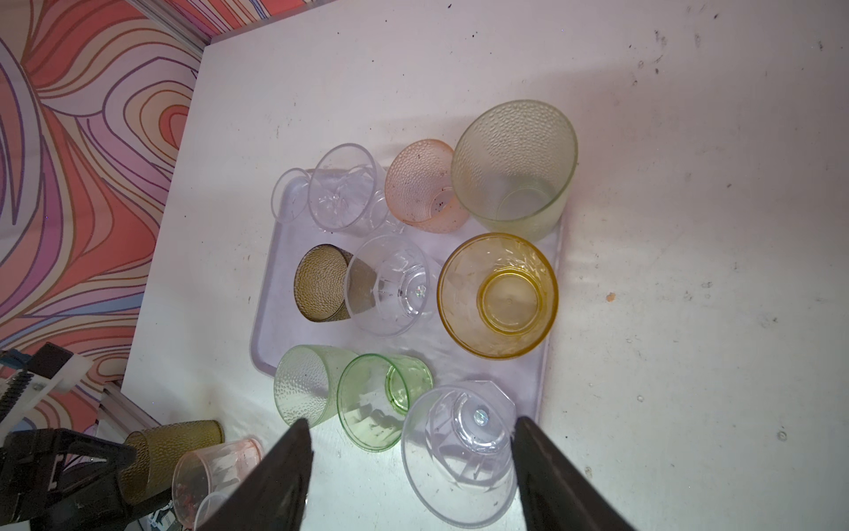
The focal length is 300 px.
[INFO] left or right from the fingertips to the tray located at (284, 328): left
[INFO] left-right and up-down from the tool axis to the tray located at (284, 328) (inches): 6.6 left / 6.9 down
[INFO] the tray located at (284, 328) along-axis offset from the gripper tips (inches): 10.8
